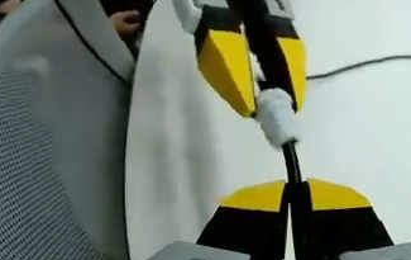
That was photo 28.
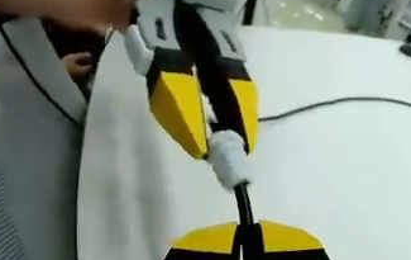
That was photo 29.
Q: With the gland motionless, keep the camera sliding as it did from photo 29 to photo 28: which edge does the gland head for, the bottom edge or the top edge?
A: The top edge
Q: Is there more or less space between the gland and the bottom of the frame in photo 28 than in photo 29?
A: More
